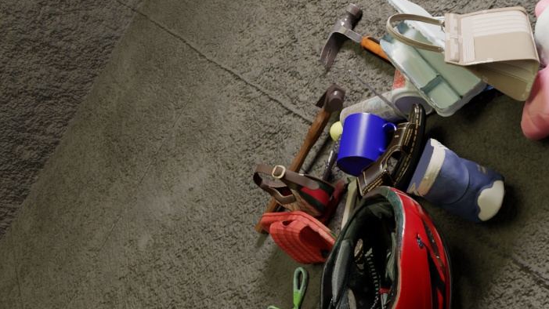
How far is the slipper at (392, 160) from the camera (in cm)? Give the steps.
Edges: (425, 112), (361, 196)
Real span parallel to the image plane ≈ 16.4 cm
Span in pixels = sqrt((425 - 361)^2 + (196 - 112)^2) = 106 px
Focal length ≈ 720 px
Distance = focal length * real span / span in pixels = 720 * 16.4 / 106 = 111.4 cm
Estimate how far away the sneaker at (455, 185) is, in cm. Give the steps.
Edges: (418, 164), (502, 203)
Real span parallel to the image plane ≈ 13.3 cm
Span in pixels = sqrt((502 - 418)^2 + (203 - 164)^2) = 93 px
Distance = focal length * real span / span in pixels = 720 * 13.3 / 93 = 103.0 cm
